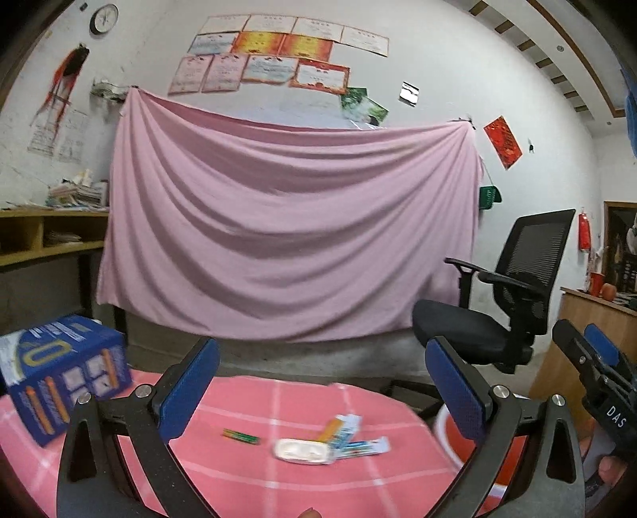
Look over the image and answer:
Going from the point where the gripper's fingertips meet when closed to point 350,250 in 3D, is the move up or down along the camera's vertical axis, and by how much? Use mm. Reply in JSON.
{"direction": "up", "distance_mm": 113}

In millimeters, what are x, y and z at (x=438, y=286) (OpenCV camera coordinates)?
(586, 86, 1101)

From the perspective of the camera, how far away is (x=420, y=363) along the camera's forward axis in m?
1.233

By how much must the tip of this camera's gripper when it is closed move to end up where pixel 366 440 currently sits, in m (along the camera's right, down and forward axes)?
(0.057, 0.172, 0.107)

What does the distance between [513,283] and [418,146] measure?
850mm

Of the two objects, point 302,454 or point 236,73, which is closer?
point 302,454

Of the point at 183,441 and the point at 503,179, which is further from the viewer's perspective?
the point at 503,179

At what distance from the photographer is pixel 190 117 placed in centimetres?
81.9

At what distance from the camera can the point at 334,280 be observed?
1.036m

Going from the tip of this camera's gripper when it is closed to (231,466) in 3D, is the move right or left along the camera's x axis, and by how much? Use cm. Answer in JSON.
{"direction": "left", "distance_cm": 8.4}

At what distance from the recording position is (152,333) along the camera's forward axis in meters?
0.994

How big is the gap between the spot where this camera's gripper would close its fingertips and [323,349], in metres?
1.075

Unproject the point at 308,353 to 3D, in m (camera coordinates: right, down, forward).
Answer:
(-0.055, 0.411, 1.138)

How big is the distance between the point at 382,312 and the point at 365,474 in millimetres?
945

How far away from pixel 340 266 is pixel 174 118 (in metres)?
1.022

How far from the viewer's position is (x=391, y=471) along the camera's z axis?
0.181 meters

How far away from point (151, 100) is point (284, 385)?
1.301 meters

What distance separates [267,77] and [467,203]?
3.901ft

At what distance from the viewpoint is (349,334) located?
108.3 centimetres

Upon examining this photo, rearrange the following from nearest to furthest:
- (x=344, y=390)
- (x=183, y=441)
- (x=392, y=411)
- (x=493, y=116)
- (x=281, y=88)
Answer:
(x=183, y=441), (x=392, y=411), (x=344, y=390), (x=281, y=88), (x=493, y=116)

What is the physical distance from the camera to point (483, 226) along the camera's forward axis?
117.1 centimetres

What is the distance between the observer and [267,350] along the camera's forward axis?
1.109m

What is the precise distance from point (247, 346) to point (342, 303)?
50.0 cm

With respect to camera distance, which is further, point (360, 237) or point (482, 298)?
point (482, 298)

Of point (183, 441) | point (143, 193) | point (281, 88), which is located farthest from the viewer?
point (281, 88)

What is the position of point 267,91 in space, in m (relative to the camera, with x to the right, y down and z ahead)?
(-0.247, -0.840, 0.921)

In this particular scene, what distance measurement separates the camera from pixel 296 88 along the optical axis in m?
0.936
